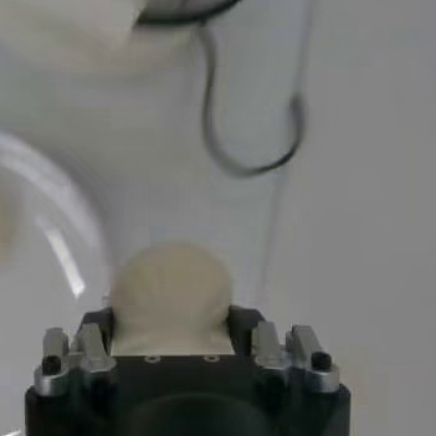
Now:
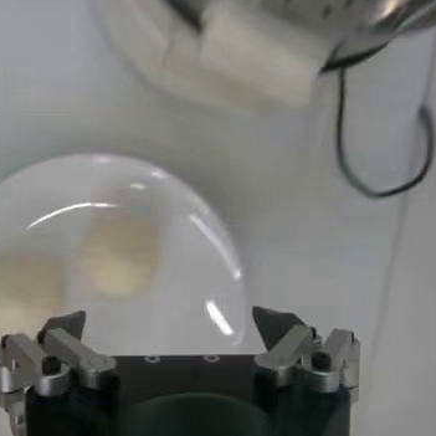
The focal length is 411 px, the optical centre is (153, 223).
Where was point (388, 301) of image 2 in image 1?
[262, 280]
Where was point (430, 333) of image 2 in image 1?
[305, 312]
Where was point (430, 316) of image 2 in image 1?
[304, 295]
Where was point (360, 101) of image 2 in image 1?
[229, 81]
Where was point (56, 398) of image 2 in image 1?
on the gripper
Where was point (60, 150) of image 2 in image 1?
out of view
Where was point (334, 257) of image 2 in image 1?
[207, 236]
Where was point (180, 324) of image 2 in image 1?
[36, 306]
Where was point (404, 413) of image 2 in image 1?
hidden
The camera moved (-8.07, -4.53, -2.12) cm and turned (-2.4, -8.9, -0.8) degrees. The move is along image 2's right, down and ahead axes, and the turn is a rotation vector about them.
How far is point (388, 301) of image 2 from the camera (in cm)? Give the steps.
Same point in image 1: (262, 280)
Lens distortion: small
With the camera's turn undone = (262, 280) rotated by (2.4, 8.9, 0.8) degrees = (332, 267)
Disparity in x = 332 - 388 = -56 px
Pixels from centre = 332 - 153 = 179 px
Depth = (focal length × move right - pixels from centre × move ahead) / disparity = (411 × (-8.07) - 179 × (-2.12)) / (-56) = (-3316.77 - (-379.48)) / (-56) = -2937.29 / (-56) = 52.5 cm
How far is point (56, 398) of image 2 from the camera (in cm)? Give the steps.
Same point in image 1: it moves with the camera, so can't triangulate
Depth ≈ 14.4 cm
